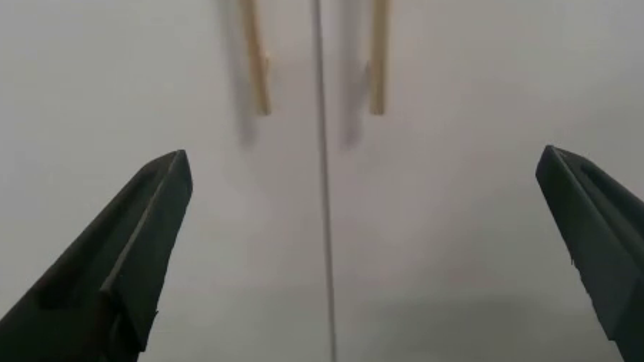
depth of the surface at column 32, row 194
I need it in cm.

About 41.2 cm.

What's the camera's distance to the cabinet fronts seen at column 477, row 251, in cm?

About 46.3 cm.

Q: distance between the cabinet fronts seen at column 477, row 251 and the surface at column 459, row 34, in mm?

About 234 mm.

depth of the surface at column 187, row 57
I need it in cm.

About 32.9 cm.

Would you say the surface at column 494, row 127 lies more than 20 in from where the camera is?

No.

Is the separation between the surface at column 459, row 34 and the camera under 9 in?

No.

